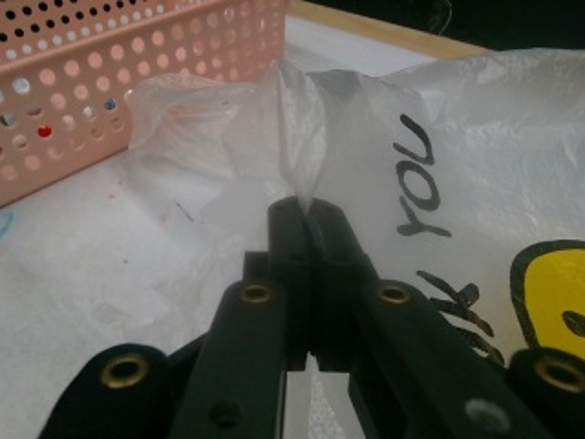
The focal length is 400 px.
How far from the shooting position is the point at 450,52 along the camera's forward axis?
1.375 feet

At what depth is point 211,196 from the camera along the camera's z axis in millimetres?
249

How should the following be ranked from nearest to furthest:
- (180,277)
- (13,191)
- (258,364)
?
(258,364) < (180,277) < (13,191)

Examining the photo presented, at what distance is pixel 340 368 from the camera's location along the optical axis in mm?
80

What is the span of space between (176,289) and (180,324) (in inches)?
0.81

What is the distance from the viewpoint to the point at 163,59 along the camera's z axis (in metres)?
0.267

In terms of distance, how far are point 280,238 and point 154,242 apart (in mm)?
153

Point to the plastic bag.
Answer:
(521, 172)

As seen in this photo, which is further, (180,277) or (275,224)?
(180,277)

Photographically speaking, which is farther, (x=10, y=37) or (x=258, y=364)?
(x=10, y=37)

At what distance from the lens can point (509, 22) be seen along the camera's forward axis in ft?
5.324

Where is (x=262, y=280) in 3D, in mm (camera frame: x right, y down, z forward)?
(-6, 12, 75)

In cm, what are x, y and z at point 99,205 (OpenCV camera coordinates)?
(-12.2, -0.9, 24.5)

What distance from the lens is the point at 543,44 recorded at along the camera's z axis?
1528 millimetres

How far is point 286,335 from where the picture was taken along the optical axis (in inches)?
2.53

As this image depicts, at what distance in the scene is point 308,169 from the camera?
4.89 inches

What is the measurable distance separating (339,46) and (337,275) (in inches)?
15.24

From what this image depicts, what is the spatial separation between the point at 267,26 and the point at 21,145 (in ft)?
0.657
